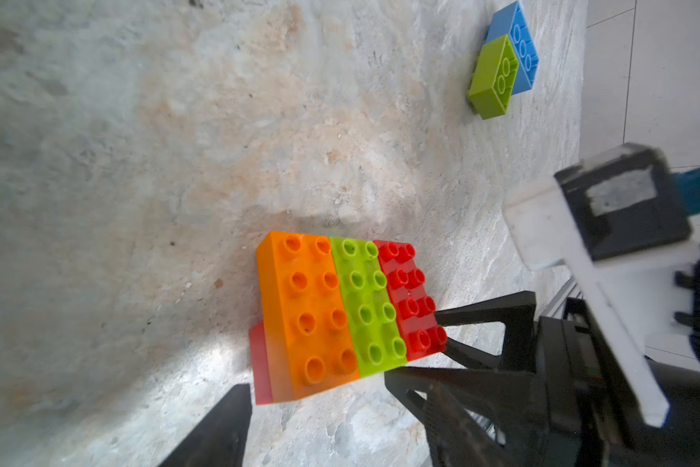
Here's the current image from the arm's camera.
Suppose the orange brick located at column 307, row 336 is rotated so it points at the blue brick located at column 510, row 22. Does it then point right or left in the camera's view?
Answer: right
Moving the center of a region of interest from the blue brick located at column 510, row 22 over to the green brick located at column 378, row 343, is the horizontal move to the right or left?
Answer: left
Pulled directly away from the camera, would the blue brick located at column 510, row 22 lead the way ahead of the green brick located at column 378, row 343?
Answer: yes
When painting this scene from back to front, would the orange brick located at column 307, row 336 be painted after the blue brick located at column 510, row 22?
Answer: yes
